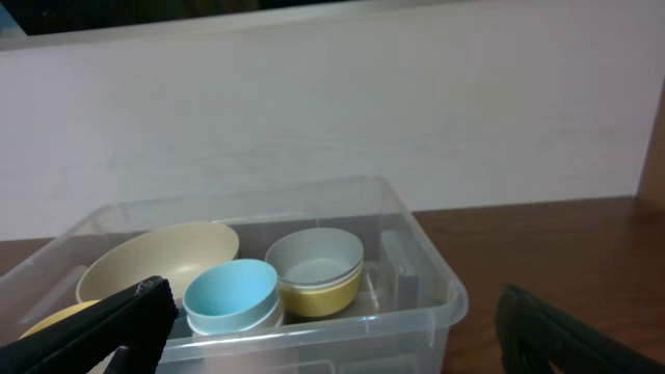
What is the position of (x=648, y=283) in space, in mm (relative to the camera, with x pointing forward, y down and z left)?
(408, 119, -390)

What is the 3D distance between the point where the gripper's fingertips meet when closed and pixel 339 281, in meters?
0.29

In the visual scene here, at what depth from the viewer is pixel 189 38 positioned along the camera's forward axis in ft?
1.82

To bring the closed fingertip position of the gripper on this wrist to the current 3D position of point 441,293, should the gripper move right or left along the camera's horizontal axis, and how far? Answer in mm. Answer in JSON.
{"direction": "right", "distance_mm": 85}

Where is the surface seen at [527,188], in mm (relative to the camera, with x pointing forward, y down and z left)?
(639, 5, -377)

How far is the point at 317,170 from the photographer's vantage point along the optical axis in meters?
0.62

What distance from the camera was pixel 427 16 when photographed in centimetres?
53.4

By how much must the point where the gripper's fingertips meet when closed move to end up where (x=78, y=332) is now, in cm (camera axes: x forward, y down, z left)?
(-3.2, -0.7, 4.7)

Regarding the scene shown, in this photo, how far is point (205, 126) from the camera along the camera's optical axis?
59.8 centimetres

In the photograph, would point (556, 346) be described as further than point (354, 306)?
No

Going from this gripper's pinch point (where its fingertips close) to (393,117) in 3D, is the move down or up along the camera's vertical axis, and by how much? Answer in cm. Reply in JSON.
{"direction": "up", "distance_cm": 15.4}

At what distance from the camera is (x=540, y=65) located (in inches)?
22.13

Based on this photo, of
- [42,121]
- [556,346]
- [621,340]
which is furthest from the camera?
[42,121]

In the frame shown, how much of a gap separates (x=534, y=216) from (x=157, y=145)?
2.267ft

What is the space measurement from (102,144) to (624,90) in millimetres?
934

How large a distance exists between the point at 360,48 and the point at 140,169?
459mm

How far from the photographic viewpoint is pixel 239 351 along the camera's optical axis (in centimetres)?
20.9

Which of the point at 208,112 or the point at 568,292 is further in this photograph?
the point at 208,112

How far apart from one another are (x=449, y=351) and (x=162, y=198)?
1.303 feet

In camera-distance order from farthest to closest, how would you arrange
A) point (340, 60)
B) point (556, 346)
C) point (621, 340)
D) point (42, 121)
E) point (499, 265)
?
point (42, 121), point (340, 60), point (499, 265), point (621, 340), point (556, 346)

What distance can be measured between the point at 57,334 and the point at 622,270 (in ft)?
1.89

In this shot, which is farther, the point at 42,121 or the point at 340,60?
the point at 42,121

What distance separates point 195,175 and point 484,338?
53.2cm

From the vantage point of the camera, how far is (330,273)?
44.5 centimetres

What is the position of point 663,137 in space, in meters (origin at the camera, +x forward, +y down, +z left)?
(0.572, -0.082, -0.571)

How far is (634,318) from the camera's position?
36.1cm

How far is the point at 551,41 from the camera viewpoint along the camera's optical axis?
1.795 ft
